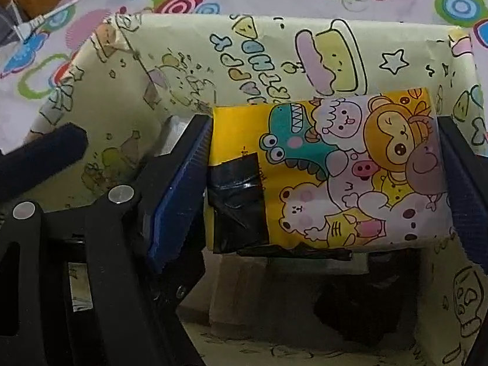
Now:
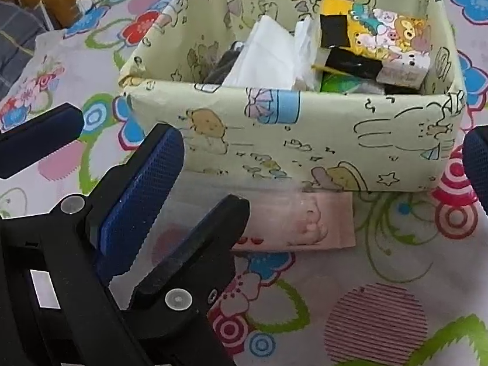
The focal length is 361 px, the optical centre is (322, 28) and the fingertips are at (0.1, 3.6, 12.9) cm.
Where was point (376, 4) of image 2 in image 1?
[368, 92]
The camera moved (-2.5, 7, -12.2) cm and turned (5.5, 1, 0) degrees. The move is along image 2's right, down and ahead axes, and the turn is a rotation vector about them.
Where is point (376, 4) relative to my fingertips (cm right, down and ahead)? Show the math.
Match in image 1: (368, 92)
Lens distortion: small
Corrected for the turn = (368, 92) rotated by (-5.5, -1, 0) degrees = (363, 128)
Disparity in y = 128 − 4 = 124 px
Pixels from centre = 128 − 28 = 100 px
Depth = (focal length × move down − pixels from centre × move ahead) / disparity = (361 × 7 − 100 × (-12.2)) / 124 = (2527 − (-1220)) / 124 = 3747 / 124 = 30.2 cm
Right of the camera = (x − centre x) × depth / focal length = (376 − 322) × 30.2 / 361 = 4.5 cm
Down from the camera = (y − centre y) × depth / focal length = (4 − 28) × 30.2 / 361 = -2.0 cm
From the fingertips = (right, down, depth) − fingertips = (4.5, -2.0, 30.2) − (0.1, 3.6, 12.9) = (4.4, -5.6, 17.3) cm
Would the fingertips close on that exact spot? no
